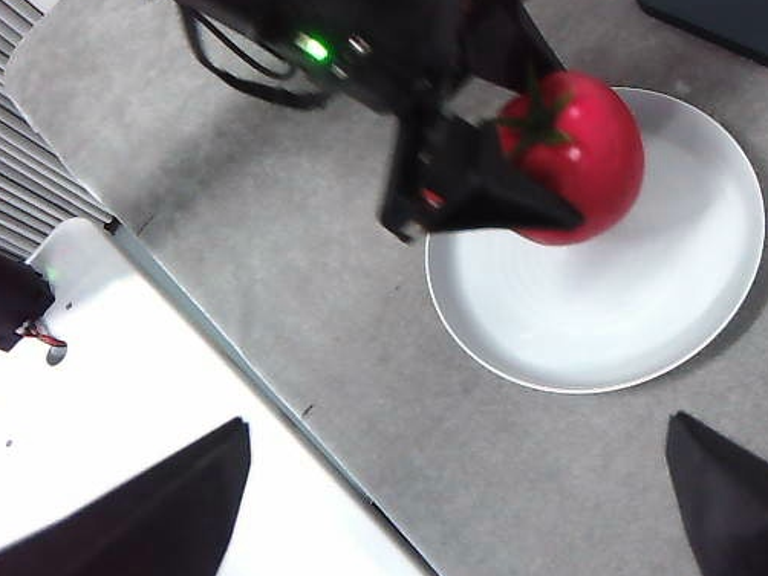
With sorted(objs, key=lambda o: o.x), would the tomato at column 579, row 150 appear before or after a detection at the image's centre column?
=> after
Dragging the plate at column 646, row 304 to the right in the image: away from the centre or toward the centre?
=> away from the centre
